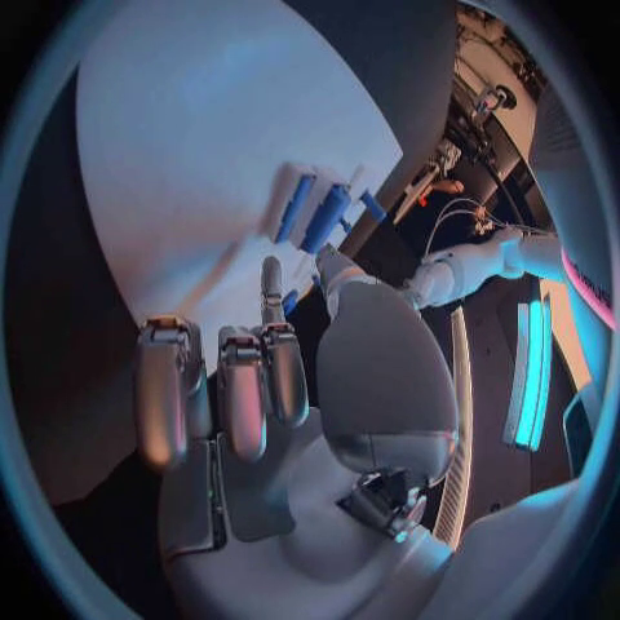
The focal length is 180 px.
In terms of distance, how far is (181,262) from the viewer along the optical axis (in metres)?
0.092

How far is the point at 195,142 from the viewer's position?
0.052 meters

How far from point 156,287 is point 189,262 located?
0.081ft

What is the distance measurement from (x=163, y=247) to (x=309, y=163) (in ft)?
0.365

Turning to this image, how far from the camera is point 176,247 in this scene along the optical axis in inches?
3.20

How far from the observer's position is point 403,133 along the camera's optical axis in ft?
0.619

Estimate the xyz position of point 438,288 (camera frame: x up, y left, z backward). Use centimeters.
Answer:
(3.9, -30.9, -33.8)

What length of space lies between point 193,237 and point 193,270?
25 mm

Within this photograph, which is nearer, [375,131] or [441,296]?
[375,131]

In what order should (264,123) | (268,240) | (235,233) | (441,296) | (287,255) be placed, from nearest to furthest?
(264,123) → (235,233) → (268,240) → (287,255) → (441,296)

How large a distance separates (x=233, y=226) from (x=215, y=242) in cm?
1.5

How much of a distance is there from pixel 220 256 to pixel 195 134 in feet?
0.253

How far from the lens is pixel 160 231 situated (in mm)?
67

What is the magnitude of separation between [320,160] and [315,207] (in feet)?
0.106

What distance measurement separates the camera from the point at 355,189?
0.210 meters

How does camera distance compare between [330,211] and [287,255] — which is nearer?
[330,211]

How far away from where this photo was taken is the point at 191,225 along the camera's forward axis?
0.081 metres

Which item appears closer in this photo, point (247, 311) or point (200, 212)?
point (200, 212)

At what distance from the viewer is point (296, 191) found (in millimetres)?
112

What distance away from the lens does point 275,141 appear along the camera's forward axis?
8.3 centimetres

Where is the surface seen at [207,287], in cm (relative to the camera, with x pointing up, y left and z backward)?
(1.5, 8.2, -13.1)

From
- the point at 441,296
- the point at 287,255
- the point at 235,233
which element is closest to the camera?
the point at 235,233

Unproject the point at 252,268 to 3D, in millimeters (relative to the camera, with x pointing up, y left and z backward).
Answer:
(34, 55, -171)
